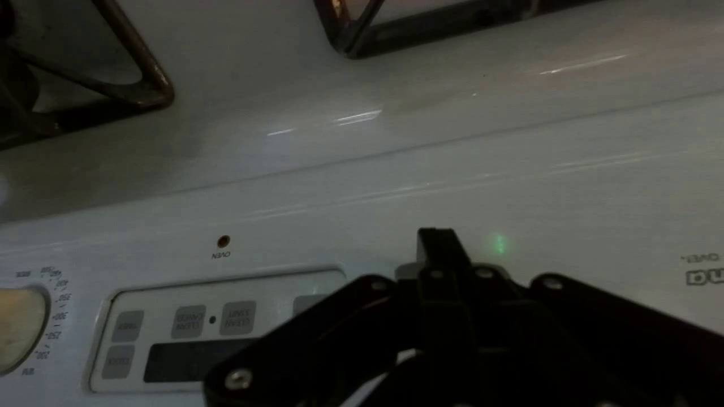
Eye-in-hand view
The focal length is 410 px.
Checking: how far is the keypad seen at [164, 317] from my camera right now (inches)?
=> About 8.6 in
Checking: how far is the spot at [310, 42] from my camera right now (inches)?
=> About 11.8 in
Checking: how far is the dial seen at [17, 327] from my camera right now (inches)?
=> About 9.3 in
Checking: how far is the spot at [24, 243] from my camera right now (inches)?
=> About 11.0 in
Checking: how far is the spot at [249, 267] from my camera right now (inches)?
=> About 8.4 in
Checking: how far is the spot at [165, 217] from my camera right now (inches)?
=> About 9.8 in
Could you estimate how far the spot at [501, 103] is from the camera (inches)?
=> About 11.5 in
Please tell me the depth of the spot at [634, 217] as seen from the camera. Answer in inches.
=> About 6.4 in
